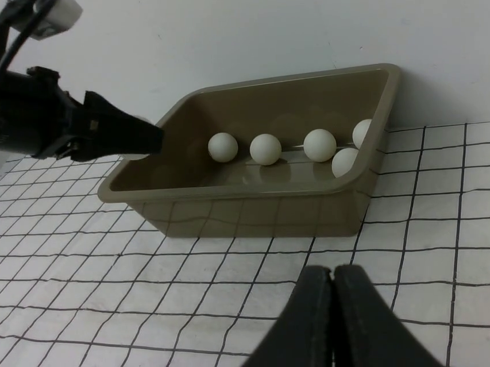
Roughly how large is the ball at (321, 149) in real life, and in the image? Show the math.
Physical size ≈ 3.8 cm
Endpoints: (312, 131), (327, 160)
Size in pixels = sqrt((327 - 312)^2 + (160 - 131)^2) = 33 px
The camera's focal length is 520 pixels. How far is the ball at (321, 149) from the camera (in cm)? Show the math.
Depth = focal length * physical size / size in pixels = 520 * 3.8 / 33 = 59.9 cm
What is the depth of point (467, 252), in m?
0.457
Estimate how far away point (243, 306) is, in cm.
48.5
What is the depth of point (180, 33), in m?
0.665
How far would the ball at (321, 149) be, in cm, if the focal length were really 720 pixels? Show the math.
Depth = focal length * physical size / size in pixels = 720 * 3.8 / 33 = 82.9 cm
